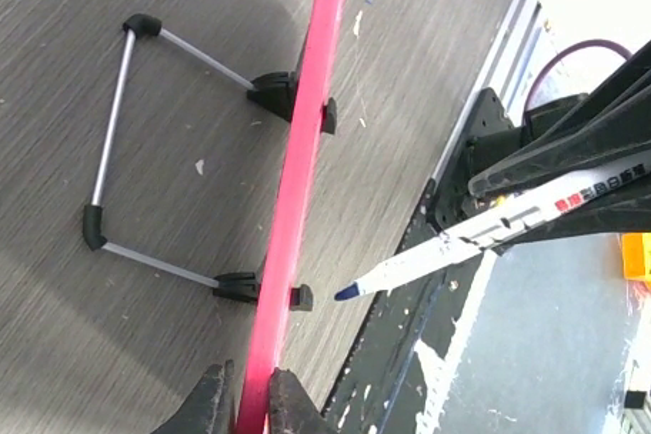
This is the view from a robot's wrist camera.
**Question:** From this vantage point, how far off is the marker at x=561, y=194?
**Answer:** About 17.2 cm.

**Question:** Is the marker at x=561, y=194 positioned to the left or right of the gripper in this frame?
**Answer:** Pretty sure it's right.

